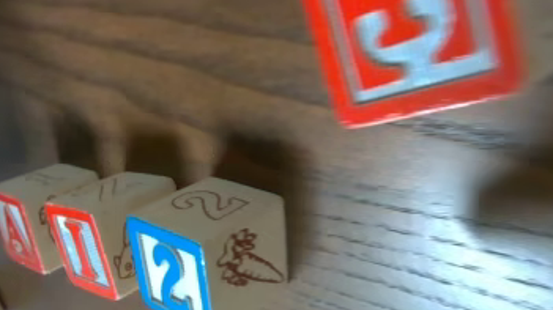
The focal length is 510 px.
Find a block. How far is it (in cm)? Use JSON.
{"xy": [18, 195], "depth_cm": 17.5}
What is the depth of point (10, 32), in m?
0.195
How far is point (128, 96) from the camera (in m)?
0.163
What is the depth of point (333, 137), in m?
0.121
